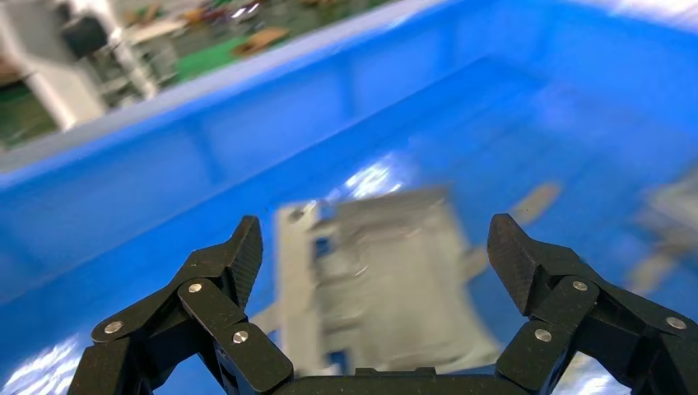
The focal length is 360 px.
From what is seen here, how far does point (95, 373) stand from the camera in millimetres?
80
